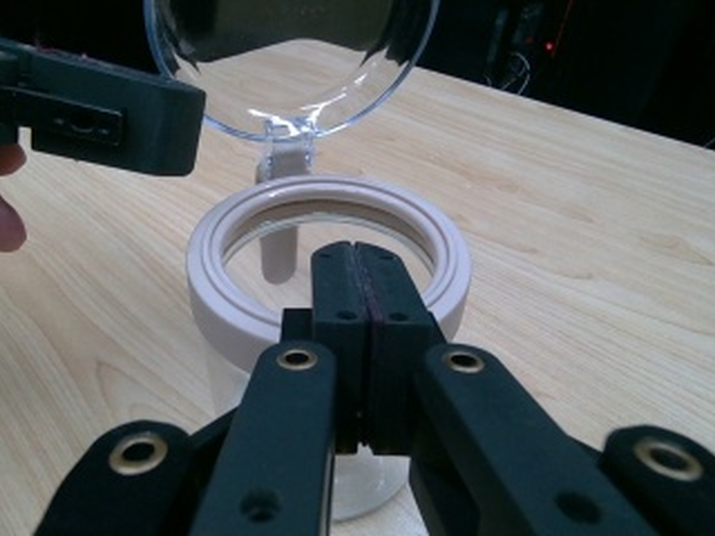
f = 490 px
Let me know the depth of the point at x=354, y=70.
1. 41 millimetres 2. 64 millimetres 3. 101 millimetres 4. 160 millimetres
4.
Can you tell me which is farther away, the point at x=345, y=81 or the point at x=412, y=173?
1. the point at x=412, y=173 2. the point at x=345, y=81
1.
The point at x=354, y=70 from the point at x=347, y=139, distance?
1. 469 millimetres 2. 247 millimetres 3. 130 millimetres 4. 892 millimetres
2.
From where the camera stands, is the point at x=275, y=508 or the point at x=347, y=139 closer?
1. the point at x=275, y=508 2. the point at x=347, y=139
1.
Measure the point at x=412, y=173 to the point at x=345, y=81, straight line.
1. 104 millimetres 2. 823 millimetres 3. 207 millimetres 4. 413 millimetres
3.
